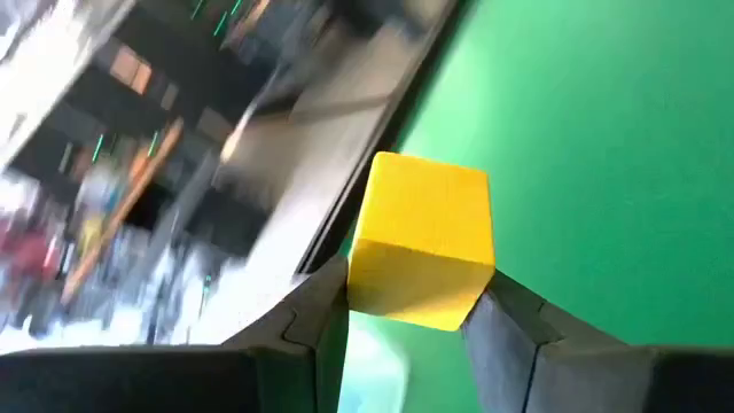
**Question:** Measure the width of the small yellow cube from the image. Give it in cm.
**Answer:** My estimate is 2.9cm.

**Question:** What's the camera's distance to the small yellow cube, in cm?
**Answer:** It's 7.7cm away.

